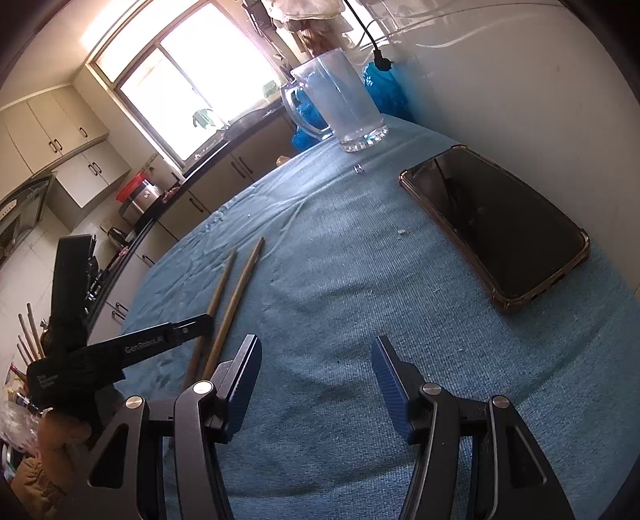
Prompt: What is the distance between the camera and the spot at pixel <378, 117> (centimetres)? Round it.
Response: 29 centimetres.

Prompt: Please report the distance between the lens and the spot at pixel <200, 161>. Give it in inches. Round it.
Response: 65 inches.

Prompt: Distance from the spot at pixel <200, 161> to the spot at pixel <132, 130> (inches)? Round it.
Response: 31 inches.

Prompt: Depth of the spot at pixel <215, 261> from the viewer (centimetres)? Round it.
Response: 32 centimetres.

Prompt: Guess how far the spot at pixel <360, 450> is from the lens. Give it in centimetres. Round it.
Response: 9 centimetres.

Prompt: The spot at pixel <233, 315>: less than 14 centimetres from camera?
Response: No.

